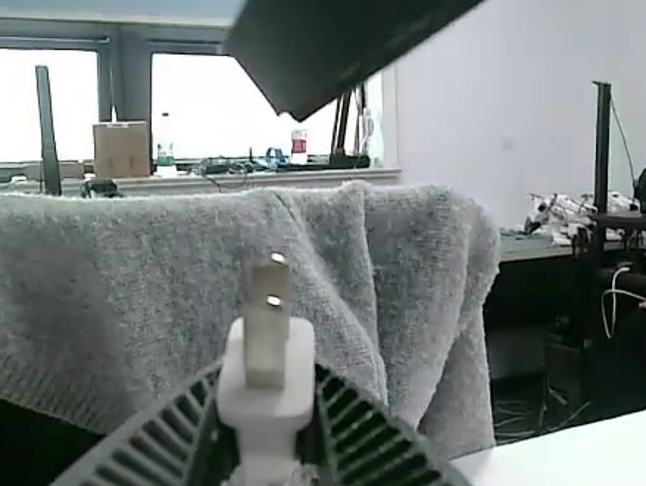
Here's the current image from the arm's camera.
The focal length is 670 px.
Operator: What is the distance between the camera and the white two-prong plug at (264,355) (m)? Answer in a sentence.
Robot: The distance between the lens and the white two-prong plug at (264,355) is 0.1m.
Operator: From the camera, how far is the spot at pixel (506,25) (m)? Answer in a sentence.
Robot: Judging by eye, the spot at pixel (506,25) is 2.5m from the camera.
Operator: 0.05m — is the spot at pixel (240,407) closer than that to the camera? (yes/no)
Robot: no
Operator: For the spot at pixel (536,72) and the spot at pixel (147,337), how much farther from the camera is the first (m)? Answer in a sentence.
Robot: The depth of the spot at pixel (536,72) exceeds that of the spot at pixel (147,337) by 2.1m.
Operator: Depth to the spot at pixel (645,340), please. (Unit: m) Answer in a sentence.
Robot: Seen from the camera, the spot at pixel (645,340) lies at a depth of 1.7m.
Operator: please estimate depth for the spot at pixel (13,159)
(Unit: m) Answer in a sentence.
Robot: From where the picture was taken, the spot at pixel (13,159) is about 2.1m away.
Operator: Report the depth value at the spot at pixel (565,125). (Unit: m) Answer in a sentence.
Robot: Relative to the camera, the spot at pixel (565,125) sits at a depth of 2.5m.
